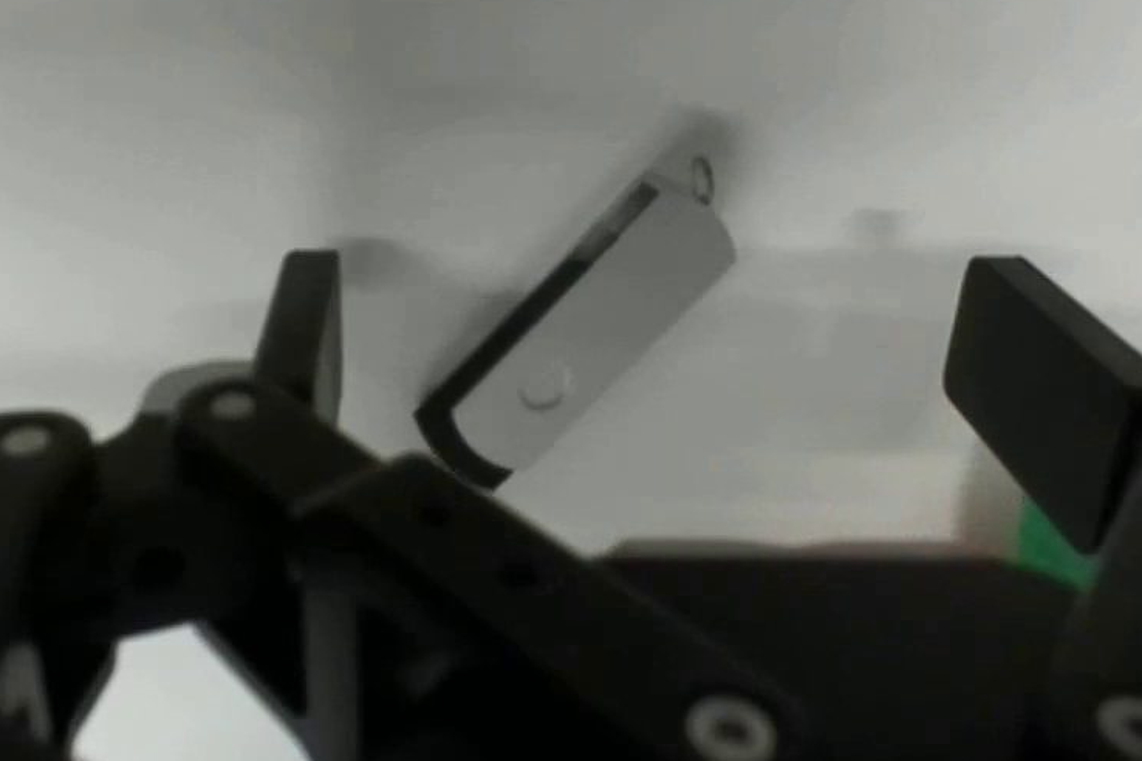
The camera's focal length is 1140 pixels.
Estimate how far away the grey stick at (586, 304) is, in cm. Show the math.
Real span ~ 2.0 cm
Edge pixels: (551, 270), (641, 357)
Span in pixels = sqrt((641 - 551)**2 + (357 - 270)**2) = 125 px
Depth = focal length * real span / span in pixels = 1140 * 2.0 / 125 = 18.2 cm
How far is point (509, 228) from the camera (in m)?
0.17
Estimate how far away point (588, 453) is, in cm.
18.7
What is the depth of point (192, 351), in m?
0.16
